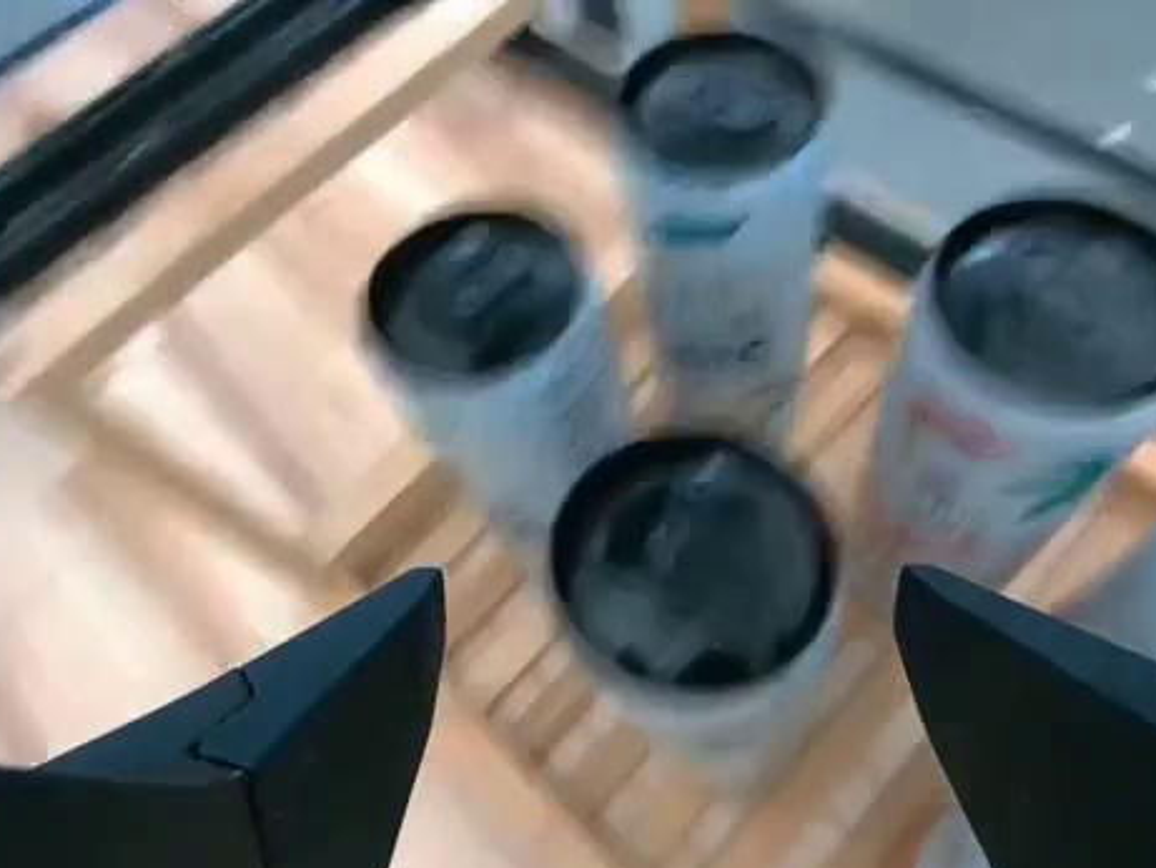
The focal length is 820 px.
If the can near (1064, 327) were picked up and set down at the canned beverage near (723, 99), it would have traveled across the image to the left.
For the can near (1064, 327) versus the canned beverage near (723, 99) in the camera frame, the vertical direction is down.
